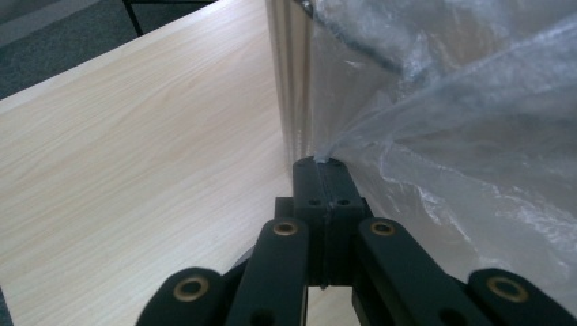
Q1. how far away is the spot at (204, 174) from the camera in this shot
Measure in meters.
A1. 0.335m

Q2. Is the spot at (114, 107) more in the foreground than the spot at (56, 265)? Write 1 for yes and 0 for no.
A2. 0

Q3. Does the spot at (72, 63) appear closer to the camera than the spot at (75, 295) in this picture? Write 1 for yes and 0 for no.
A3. 0

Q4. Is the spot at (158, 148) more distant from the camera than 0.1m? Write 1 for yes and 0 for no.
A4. 1

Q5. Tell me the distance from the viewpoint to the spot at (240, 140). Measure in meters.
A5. 0.352m

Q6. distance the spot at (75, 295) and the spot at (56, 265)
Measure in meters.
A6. 0.038m

